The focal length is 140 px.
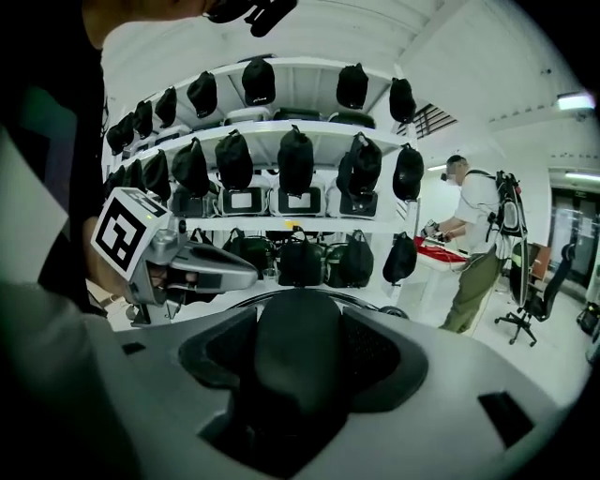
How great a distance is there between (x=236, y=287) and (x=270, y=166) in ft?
3.749

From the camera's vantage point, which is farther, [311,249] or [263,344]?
[311,249]

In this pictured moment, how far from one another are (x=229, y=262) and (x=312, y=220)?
0.457 m

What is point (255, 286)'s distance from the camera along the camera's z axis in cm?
77.4

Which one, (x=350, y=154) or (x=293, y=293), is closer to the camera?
(x=293, y=293)

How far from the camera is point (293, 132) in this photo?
45.0 centimetres

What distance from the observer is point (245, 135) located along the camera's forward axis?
523mm

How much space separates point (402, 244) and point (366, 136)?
1.651 feet

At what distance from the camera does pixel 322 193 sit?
2.461 feet

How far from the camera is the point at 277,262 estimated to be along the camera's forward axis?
31.41 inches

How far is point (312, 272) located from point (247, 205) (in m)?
0.513

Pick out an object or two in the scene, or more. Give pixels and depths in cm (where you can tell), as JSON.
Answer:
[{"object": "handle", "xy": [223, 271], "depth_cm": 14.5}, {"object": "person", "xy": [473, 245]}]

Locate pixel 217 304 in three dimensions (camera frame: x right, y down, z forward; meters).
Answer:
(-0.423, 0.343, 0.647)

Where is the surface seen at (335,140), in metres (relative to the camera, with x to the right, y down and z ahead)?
(0.177, -0.467, 0.578)

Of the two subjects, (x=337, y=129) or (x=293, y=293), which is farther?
(x=337, y=129)

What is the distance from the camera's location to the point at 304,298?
114 millimetres

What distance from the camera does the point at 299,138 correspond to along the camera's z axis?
17.45 inches

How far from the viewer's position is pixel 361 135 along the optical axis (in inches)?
19.18
